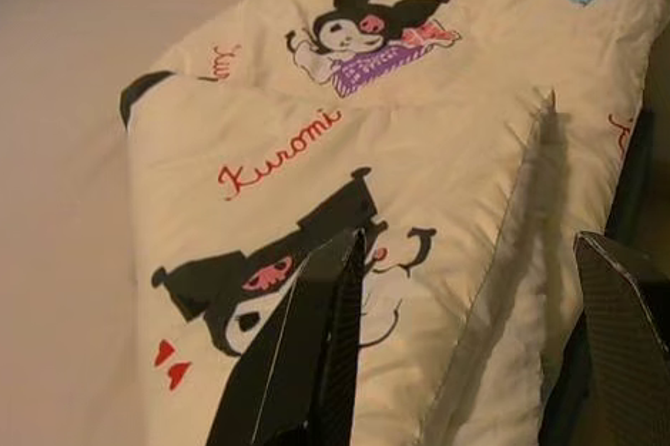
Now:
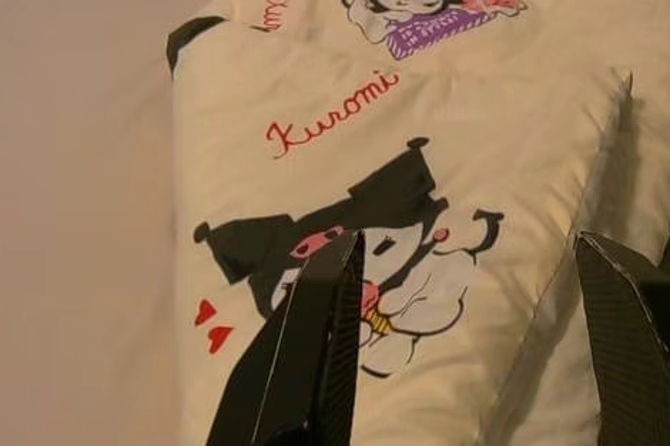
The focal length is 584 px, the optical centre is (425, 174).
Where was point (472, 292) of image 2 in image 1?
[406, 303]
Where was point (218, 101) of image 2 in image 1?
[171, 151]
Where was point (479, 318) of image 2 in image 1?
[413, 325]
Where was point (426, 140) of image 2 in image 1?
[369, 169]
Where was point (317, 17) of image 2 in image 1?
[264, 64]
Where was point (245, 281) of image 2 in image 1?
[201, 317]
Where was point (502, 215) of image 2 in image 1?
[434, 231]
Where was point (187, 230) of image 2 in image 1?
[145, 276]
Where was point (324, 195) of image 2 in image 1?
[274, 230]
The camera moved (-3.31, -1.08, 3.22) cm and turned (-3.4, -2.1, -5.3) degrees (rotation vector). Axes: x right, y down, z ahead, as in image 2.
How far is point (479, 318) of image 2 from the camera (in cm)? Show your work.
In image 1: (413, 325)
Lens distortion: small
With the camera's turn undone = (413, 325) rotated by (3.4, 2.1, 5.3) degrees = (422, 288)
Shift in x = 422 - 479 = -57 px
Pixels from centre = 422 - 425 = -3 px
Depth = (focal length · move right - pixels from centre · move ahead) / shift = (584 · (-3.31) - (-3) · 3.22) / (-57) = (-1933.04 - (-9.66)) / (-57) = -1923.38 / (-57) = 33.7 cm
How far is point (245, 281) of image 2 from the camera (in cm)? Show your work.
In image 1: (201, 317)
Lens distortion: small
With the camera's turn undone = (201, 317) rotated by (3.4, 2.1, 5.3) degrees = (217, 259)
Shift in x = 217 - 245 = -28 px
Pixels from centre = 217 - 425 = -208 px
Depth = (focal length · move right - pixels from centre · move ahead) / shift = (584 · (-3.31) - (-208) · 3.22) / (-28) = (-1933.04 - (-669.76)) / (-28) = -1263.28 / (-28) = 45.1 cm
